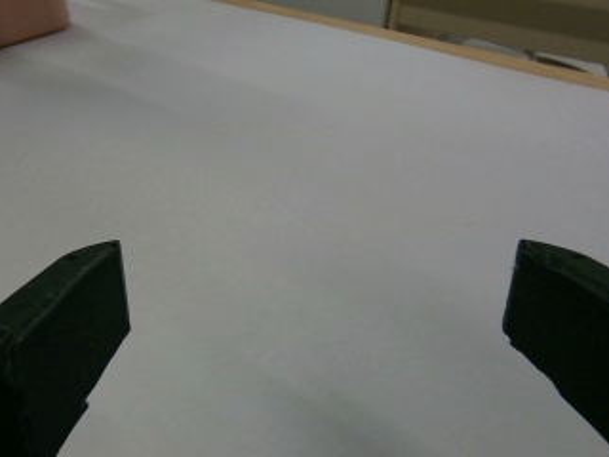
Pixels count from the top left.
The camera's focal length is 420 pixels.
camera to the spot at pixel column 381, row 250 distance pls 196 mm
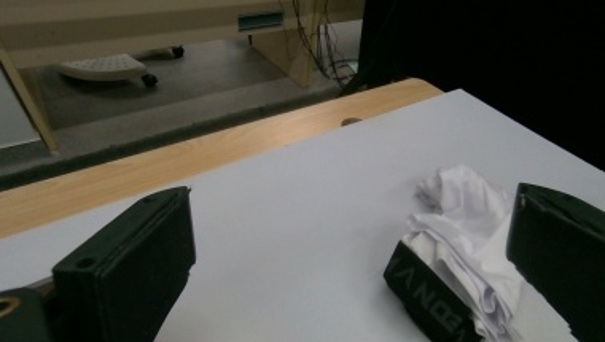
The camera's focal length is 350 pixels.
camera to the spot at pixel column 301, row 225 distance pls 385 mm
